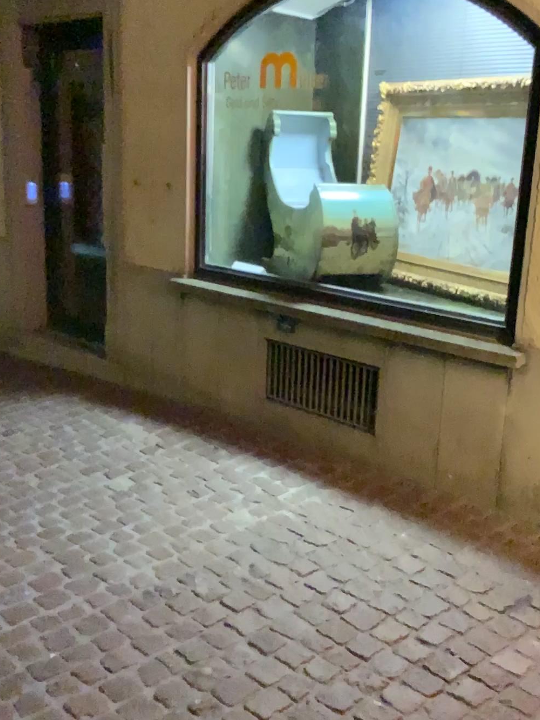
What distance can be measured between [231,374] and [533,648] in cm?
226

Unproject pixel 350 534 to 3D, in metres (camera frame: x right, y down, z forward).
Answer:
(0.29, 0.63, 3.19)

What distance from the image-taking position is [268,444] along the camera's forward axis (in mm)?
4017

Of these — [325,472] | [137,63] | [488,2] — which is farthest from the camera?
[137,63]

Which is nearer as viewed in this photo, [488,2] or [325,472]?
[488,2]

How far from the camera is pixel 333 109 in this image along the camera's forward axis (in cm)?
469

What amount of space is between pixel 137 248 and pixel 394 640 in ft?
9.37

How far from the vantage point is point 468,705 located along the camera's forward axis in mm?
2237

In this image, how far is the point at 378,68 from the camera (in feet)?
15.6

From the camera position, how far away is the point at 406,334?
356cm

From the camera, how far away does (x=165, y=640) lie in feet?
8.31

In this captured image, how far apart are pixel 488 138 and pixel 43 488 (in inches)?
90.6

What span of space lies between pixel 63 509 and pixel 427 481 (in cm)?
147

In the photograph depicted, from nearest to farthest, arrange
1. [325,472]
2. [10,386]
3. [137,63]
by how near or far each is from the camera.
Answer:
[325,472] < [137,63] < [10,386]

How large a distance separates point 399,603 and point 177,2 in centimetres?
305

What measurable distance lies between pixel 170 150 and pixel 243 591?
246 centimetres

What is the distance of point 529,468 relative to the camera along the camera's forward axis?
3285 mm

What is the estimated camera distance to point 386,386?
12.3 feet

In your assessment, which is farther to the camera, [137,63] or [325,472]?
[137,63]

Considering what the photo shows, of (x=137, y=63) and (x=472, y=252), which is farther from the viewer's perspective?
(x=137, y=63)

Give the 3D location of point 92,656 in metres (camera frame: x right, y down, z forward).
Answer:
(-0.49, 0.82, 2.45)

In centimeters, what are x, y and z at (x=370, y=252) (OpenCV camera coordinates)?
(47, -51, 411)

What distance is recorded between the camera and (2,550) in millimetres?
3063
